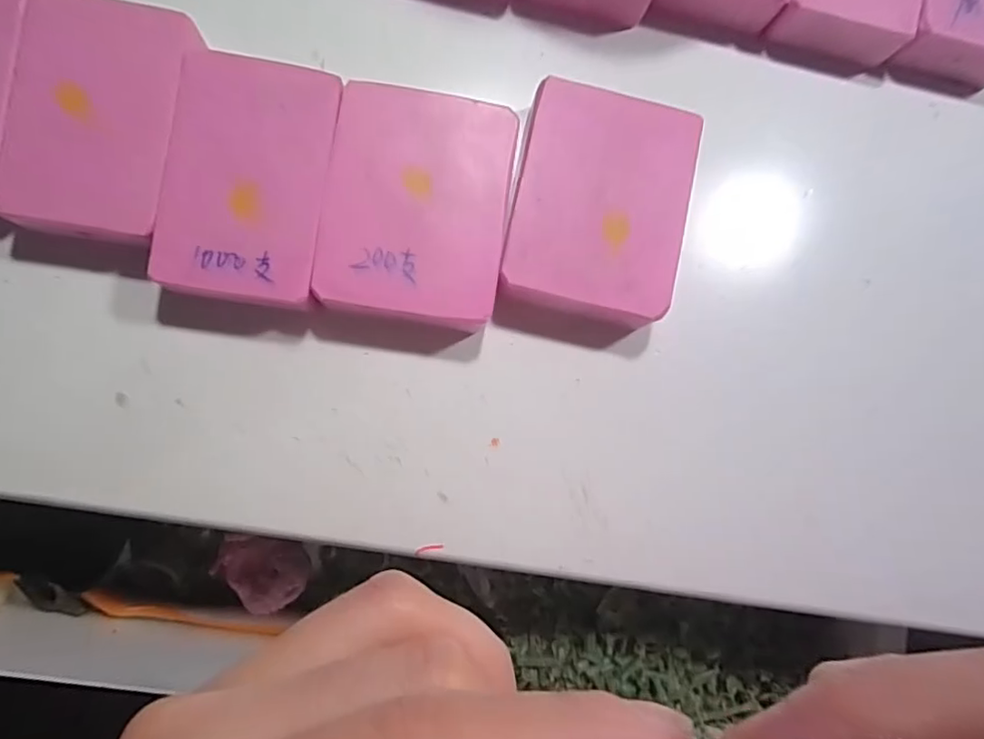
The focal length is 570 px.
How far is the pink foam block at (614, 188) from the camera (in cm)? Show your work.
Edges: (623, 93), (578, 316)
Physical span ~ 7.3 cm
Span in the image = sqrt((623 - 578)**2 + (316 - 93)**2) = 227 px
Depth = focal length * physical span / span in the image = 570 * 7.3 / 227 = 18.3 cm
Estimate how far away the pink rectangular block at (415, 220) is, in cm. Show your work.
Edges: (434, 91), (397, 318)
Physical span ~ 7.1 cm
Span in the image = sqrt((434 - 397)**2 + (318 - 91)**2) = 230 px
Depth = focal length * physical span / span in the image = 570 * 7.1 / 230 = 17.6 cm
